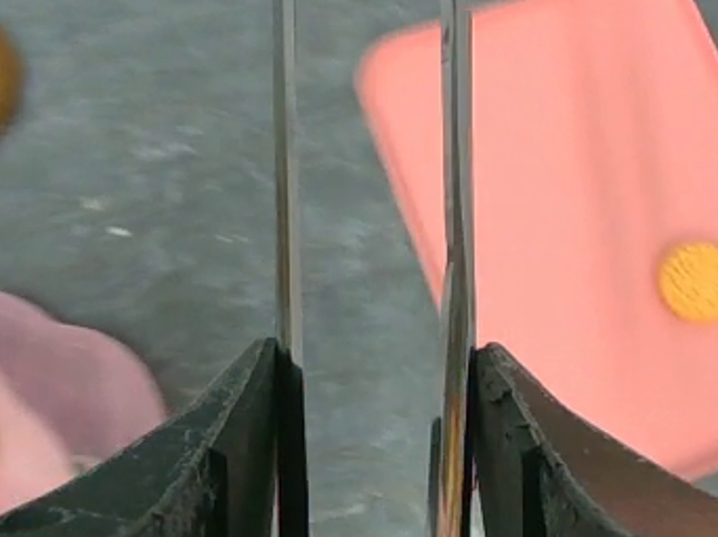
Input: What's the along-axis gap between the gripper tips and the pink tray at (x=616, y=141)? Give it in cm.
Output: 29.7 cm.
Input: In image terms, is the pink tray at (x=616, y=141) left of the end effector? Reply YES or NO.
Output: NO.
